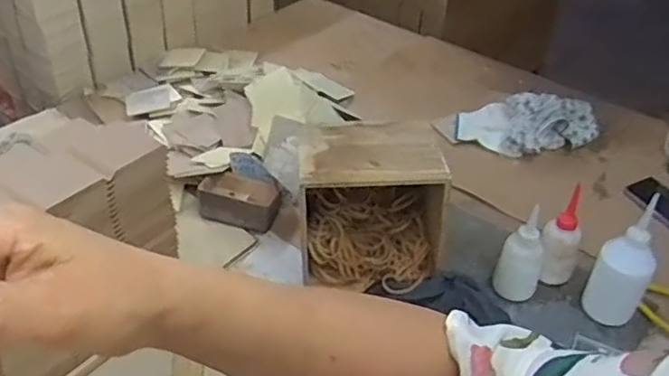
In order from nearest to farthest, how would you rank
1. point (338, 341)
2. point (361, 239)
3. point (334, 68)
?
point (338, 341)
point (361, 239)
point (334, 68)

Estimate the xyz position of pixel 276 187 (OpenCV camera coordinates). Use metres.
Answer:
(-0.096, -0.001, 1.025)

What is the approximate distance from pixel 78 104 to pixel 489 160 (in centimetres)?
85.2

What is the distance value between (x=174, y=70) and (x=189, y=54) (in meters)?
0.053

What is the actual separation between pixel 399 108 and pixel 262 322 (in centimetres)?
117.0

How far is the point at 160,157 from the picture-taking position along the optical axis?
2.471 ft

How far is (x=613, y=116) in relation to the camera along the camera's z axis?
1.278m

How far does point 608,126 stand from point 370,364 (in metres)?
1.089

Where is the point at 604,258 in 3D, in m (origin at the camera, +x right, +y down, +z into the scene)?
(0.358, 0.094, 0.825)

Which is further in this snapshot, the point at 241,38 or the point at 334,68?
the point at 241,38

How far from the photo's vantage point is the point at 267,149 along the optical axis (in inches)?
44.75

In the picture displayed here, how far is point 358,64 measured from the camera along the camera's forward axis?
56.58 inches

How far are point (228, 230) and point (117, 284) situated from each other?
0.762m

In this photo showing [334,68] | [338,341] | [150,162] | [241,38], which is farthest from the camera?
[241,38]

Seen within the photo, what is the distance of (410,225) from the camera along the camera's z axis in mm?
939

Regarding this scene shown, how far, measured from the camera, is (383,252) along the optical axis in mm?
906

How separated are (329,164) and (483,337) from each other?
1.593ft

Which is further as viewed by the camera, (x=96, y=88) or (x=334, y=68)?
(x=334, y=68)

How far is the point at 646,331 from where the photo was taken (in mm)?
868

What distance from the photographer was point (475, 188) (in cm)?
111.4

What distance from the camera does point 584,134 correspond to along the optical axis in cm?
121.9

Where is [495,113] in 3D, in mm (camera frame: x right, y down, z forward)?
(320, -148, 1234)

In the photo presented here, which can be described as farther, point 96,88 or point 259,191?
point 96,88
